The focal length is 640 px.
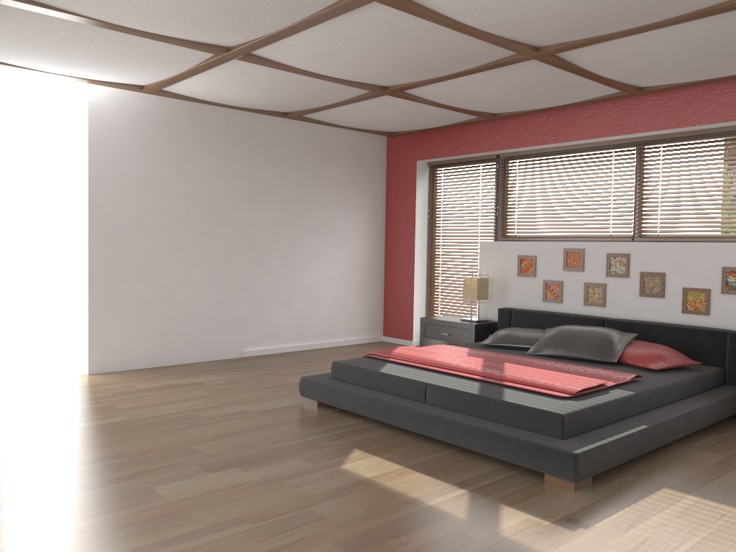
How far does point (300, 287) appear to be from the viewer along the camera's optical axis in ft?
22.3

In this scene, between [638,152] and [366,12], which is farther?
[638,152]

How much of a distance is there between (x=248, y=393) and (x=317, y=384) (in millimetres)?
707

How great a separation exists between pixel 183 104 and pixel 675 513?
5.04 m

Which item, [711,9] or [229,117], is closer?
[711,9]

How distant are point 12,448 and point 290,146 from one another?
4.08 m

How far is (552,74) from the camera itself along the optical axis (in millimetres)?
4499

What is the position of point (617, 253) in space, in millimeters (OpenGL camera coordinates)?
(2080, 189, -5307)

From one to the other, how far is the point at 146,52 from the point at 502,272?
3.71m

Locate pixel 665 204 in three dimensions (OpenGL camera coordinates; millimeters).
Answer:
(2480, 595, -5306)

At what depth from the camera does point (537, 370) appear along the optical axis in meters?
4.02

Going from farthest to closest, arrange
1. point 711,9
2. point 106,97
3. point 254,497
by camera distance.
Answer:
point 106,97 → point 711,9 → point 254,497

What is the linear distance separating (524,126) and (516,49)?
7.28ft

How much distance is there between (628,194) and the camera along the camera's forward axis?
5536 millimetres

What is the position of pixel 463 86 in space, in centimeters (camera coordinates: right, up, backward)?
(72, 144, -483)

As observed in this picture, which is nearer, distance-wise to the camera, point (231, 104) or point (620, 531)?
point (620, 531)

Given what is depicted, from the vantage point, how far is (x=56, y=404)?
439 cm

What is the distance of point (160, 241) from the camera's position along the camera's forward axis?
5754 millimetres

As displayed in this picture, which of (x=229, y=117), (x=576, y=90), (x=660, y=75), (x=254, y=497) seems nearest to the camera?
(x=254, y=497)

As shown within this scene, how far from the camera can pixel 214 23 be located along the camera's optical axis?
350 cm

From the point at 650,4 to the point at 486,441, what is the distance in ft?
7.66

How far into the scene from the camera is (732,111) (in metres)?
4.73

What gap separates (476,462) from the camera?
334cm
